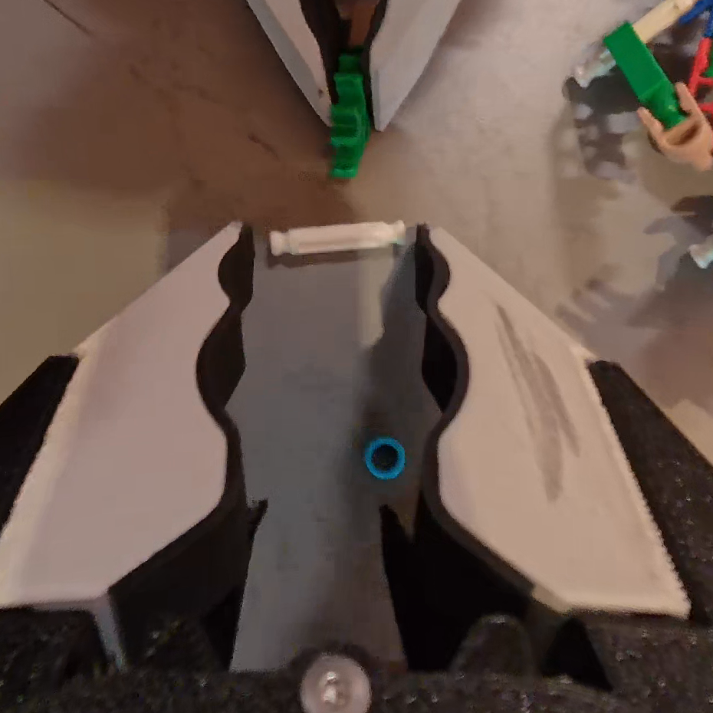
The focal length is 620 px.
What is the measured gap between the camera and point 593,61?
5.88 inches

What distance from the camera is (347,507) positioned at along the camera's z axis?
0.499 feet

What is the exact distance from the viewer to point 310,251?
0.496ft

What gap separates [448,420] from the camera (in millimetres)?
87

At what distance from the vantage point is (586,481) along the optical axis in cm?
7.8

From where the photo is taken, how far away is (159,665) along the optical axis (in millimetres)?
59

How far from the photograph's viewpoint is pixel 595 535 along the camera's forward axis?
7.2 cm
